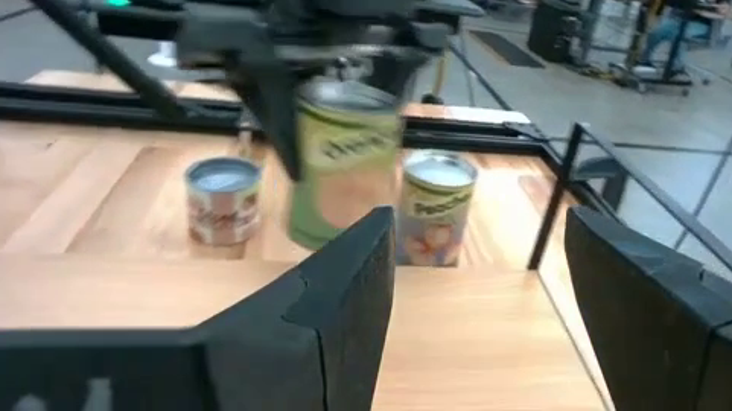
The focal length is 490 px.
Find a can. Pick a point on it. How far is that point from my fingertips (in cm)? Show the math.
Where the fingertips would meet: pixel (489, 224), depth ≈ 10.9 cm
Can: pixel (222, 177), depth ≈ 43.9 cm
Ahead = object depth - fingertip depth = 43.9 - 10.9 = 33.0 cm
Right of the fingertips ≈ -20.6 cm
Down from the fingertips ≈ 1.4 cm
Straight-line distance = √(ahead² + right² + down²) = √(33.0² + (-20.6)² + 1.4²) = 38.9 cm
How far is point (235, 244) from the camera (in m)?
0.441
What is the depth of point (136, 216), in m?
0.452
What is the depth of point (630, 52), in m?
4.076
